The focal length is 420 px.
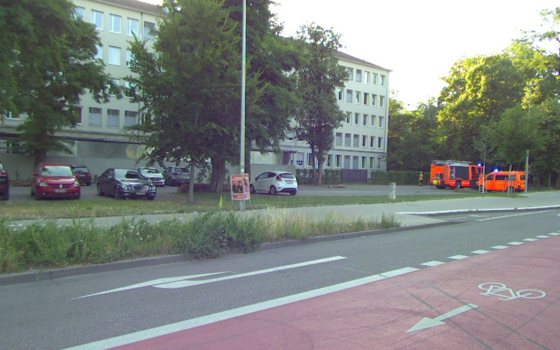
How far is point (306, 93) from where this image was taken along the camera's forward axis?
43543 mm

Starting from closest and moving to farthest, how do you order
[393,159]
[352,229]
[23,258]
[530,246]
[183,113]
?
[23,258] → [530,246] → [352,229] → [183,113] → [393,159]

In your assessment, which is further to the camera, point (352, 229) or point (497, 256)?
point (352, 229)

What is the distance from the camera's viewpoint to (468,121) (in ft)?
201

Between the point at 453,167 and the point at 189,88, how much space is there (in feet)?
126

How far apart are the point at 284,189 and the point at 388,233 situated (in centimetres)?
1416

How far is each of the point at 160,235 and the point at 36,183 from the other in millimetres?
12413

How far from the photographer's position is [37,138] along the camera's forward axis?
30.8 m

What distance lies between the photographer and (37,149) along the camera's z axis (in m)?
30.6

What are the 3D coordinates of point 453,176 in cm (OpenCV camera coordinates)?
(1955, 18, 4788)

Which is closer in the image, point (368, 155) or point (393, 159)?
point (393, 159)

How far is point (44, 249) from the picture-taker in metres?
6.61

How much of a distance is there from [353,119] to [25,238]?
60.1 metres

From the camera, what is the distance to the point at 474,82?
6112 cm

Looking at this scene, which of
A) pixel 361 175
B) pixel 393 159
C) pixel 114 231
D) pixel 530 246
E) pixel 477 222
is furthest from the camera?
pixel 393 159

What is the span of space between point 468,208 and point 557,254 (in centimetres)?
1135

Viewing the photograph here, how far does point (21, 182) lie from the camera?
2687 cm

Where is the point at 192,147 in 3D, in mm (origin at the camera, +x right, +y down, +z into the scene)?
(-3386, -1002, 16178)

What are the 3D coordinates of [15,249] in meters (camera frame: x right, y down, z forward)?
(-4.20, 1.14, 6.58)

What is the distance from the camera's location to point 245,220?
31.3 feet

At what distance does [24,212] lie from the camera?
11.4 metres

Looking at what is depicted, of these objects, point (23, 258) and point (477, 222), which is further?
point (477, 222)

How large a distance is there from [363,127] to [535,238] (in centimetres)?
5559
